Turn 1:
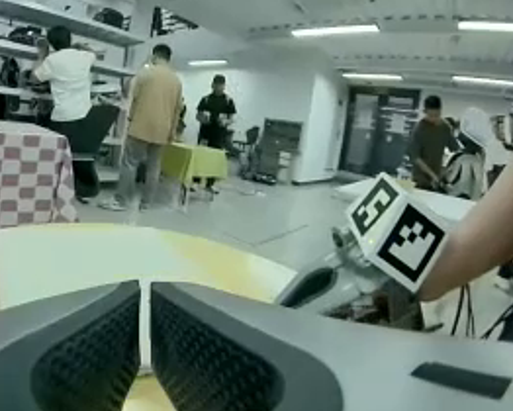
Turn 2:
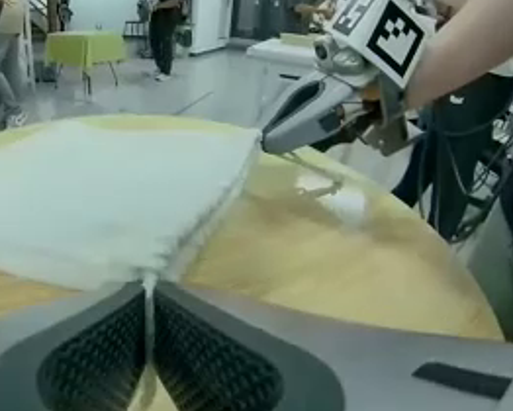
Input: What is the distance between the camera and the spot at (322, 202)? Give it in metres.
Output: 0.34
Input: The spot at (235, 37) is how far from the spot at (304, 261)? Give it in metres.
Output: 6.54
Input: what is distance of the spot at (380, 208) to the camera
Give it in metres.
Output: 0.35
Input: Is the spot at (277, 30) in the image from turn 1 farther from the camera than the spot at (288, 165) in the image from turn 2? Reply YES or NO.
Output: YES
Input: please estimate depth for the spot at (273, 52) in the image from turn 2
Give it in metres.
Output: 0.95
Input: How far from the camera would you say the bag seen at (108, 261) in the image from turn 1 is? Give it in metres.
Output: 0.38
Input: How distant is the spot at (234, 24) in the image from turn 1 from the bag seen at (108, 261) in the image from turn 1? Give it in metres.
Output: 5.55
